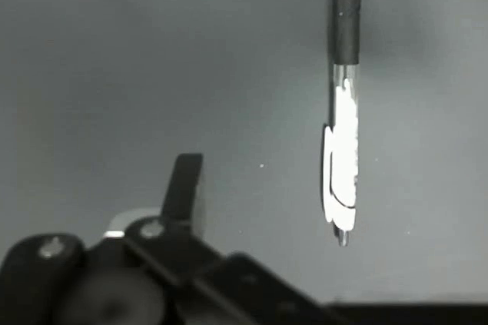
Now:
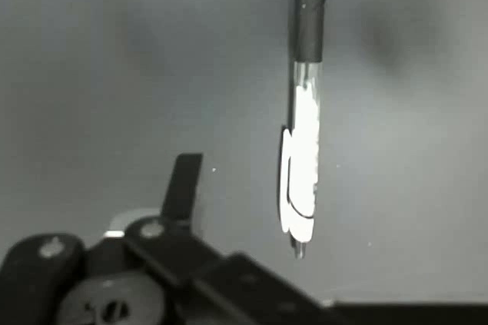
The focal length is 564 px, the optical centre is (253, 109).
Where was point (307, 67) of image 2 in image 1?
[345, 69]
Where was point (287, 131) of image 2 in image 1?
[328, 128]
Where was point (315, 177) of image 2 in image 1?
[355, 170]
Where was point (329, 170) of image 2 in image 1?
[368, 164]
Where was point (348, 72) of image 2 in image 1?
[383, 74]
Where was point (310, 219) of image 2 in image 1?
[352, 209]
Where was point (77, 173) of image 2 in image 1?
[139, 171]
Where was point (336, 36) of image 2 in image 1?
[371, 41]
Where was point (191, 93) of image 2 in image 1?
[240, 96]
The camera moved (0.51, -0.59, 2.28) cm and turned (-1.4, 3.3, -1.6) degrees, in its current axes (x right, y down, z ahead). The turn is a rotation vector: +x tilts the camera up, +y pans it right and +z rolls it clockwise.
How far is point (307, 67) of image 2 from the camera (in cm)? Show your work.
Same point in image 1: (345, 69)
Lens distortion: small
With the camera's turn undone = (345, 69) rotated by (1.4, -3.3, 1.6) degrees = (313, 58)
Disparity in y = 58 - 67 = -9 px, too small to triangulate
Depth: about 22.0 cm
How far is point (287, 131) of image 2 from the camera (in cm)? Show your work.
Same point in image 1: (328, 128)
Lens distortion: small
With the camera's turn undone = (328, 128) rotated by (1.4, -3.3, 1.6) degrees = (295, 116)
Disparity in y = 116 - 131 = -15 px
Pixels from centre = 116 - 109 = 7 px
Depth = (focal length * move down - pixels from centre * move ahead) / disparity = (564 * (-0.59) - 7 * 2.28) / (-15) = (-332.76 - 15.96) / (-15) = -348.72 / (-15) = 23.2 cm
